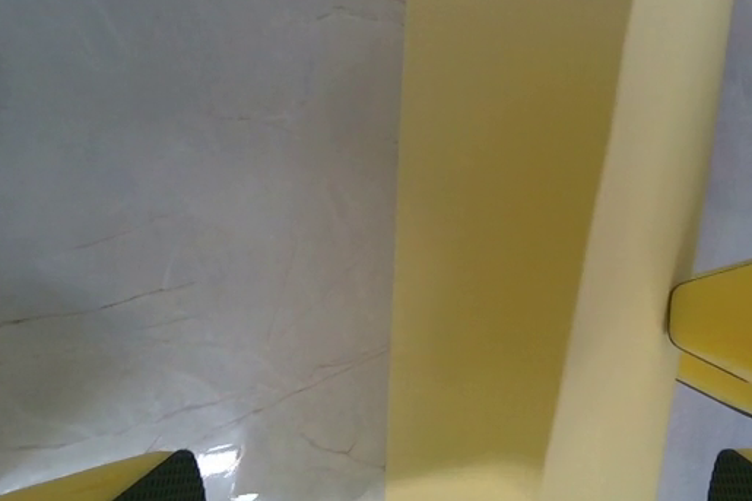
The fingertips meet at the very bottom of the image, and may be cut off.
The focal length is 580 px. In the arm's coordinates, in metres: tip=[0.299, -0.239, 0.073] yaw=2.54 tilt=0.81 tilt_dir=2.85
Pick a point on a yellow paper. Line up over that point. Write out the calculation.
Yellow paper: at (513, 41)
Where the gripper would land: (282, 380)
Error right in the image ≈ 0.075 m
Error up in the image ≈ 0.080 m
Image right, in the arm's axes = (cos(yaw), sin(yaw)) = (cos(2.54), sin(2.54)) = (-0.824, 0.566)
Image up, in the arm's axes = (-sin(yaw), cos(yaw)) = (-0.566, -0.824)
Move = error right * image right + error up * image up = 0.075 * (-0.824, 0.566) + 0.080 * (-0.566, -0.824) = (-0.107, -0.023) m
Target = tip + move = (0.299, -0.239) + (-0.107, -0.023) = (0.192, -0.262) m
Distance to move = sqrt((-0.107)^2 + (-0.023)^2) = 0.109 m
Lined up to begin with (within 0.02 m)? 0.109 >= 0.02, so no
